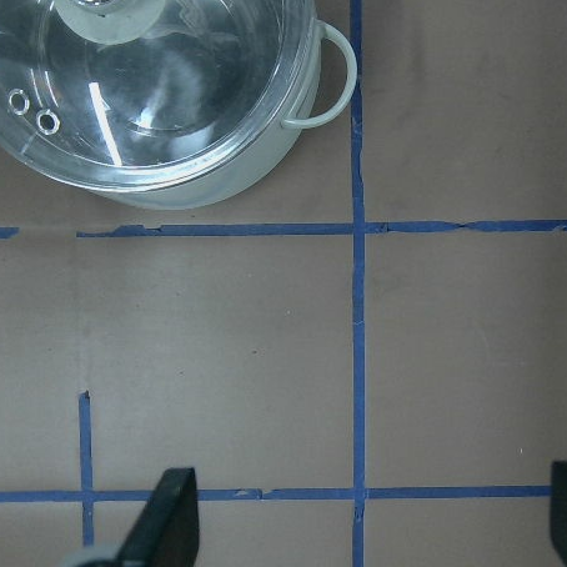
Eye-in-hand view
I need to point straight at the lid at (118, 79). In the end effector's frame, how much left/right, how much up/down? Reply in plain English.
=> It's 17.6 centimeters to the left and 17.1 centimeters up in the gripper's frame.
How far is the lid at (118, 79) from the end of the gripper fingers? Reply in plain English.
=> I'd put it at 39.8 centimeters.
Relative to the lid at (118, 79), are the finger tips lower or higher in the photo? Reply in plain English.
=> The finger tips are lower in the photo.
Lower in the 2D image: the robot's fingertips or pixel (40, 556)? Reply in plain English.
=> In the 2D image, pixel (40, 556) appears lower than the robot's fingertips.
